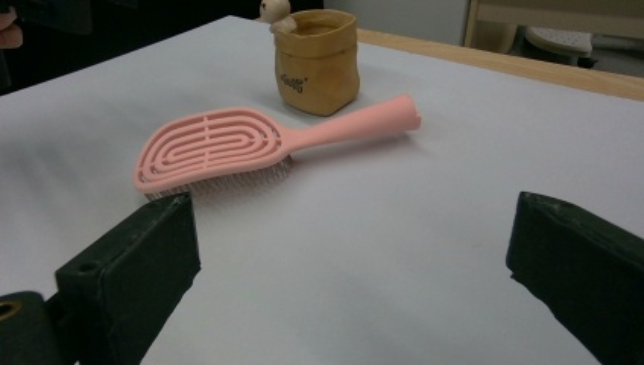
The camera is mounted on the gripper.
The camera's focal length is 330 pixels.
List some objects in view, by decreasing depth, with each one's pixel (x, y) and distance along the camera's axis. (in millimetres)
1. brown sack-shaped pot: [316, 72]; 286 mm
2. pink hairbrush: [202, 151]; 239 mm

